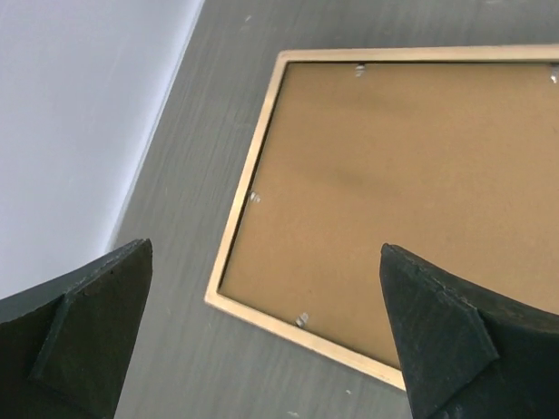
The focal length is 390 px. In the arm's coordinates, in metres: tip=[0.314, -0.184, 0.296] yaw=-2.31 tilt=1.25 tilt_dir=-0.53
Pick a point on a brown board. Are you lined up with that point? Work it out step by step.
Brown board: pixel (479, 164)
Spot straight below the gripper: (418, 298)
Gap right in the picture ~ 0.071 m
Gap up in the picture ~ 0.121 m
Picture right, in the arm's axes = (cos(yaw), sin(yaw)) = (cos(-2.31), sin(-2.31)) = (-0.674, -0.739)
Picture up, in the arm's axes = (-sin(yaw), cos(yaw)) = (0.739, -0.674)
Move = gap right * picture right + gap up * picture up = 0.071 * (-0.674, -0.739) + 0.121 * (0.739, -0.674) = (0.042, -0.134) m
Goal = tip + move = (0.314, -0.184) + (0.042, -0.134) = (0.356, -0.318) m
Length of the move = sqrt(0.042**2 + (-0.134)**2) = 0.140 m
Lined up (within 0.02 m)? 0.140 >= 0.02, so no
